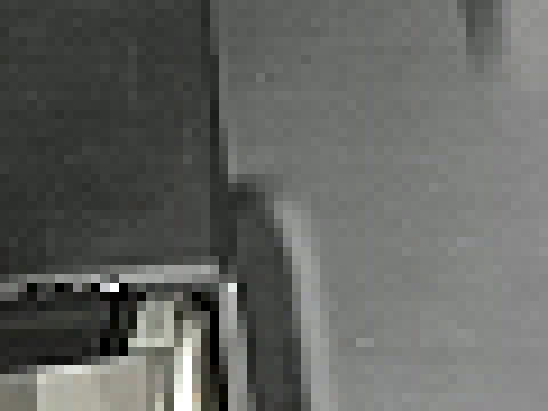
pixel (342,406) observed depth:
40.1cm
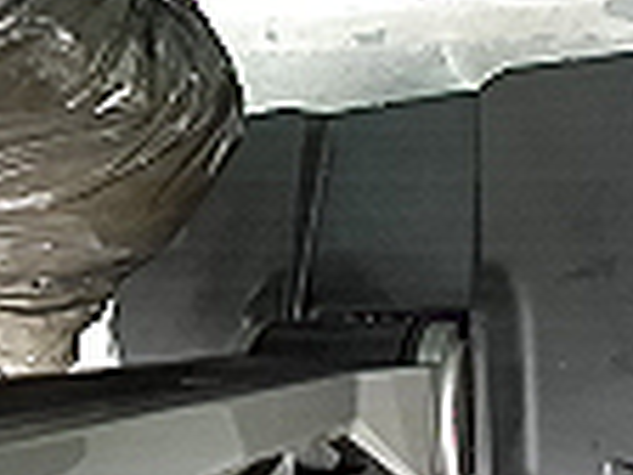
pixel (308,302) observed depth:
50.8cm
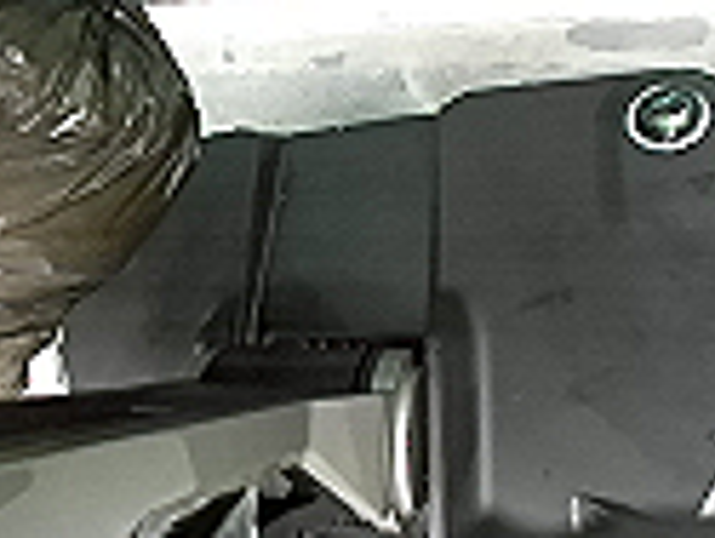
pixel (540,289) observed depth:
39.7cm
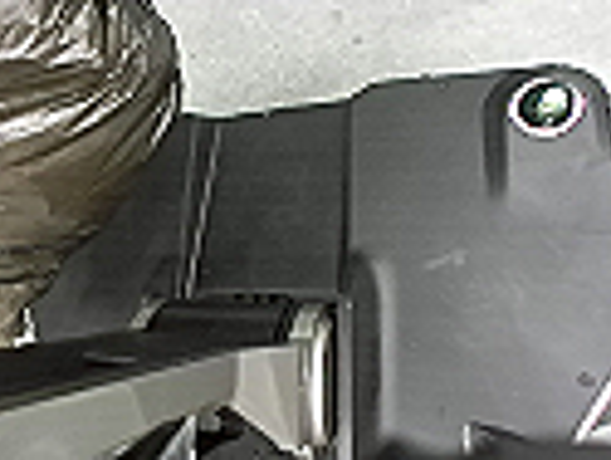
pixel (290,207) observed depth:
49.0cm
